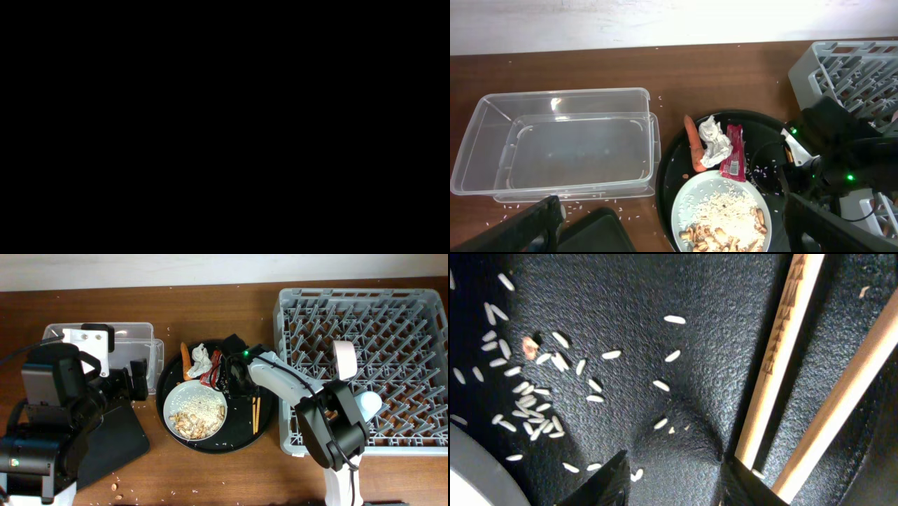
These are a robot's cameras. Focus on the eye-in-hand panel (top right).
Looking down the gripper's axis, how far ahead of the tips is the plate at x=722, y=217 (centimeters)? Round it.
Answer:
24 centimeters.
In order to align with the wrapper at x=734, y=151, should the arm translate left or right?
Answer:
Right.
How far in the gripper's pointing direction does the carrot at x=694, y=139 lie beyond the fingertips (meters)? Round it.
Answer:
0.35 meters.
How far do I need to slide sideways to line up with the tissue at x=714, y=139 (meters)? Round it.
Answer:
Right 0.08 meters.
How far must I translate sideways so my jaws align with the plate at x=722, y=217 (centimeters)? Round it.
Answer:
Right 9 centimeters.
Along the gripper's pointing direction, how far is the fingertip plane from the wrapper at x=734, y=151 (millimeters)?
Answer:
338 millimeters.
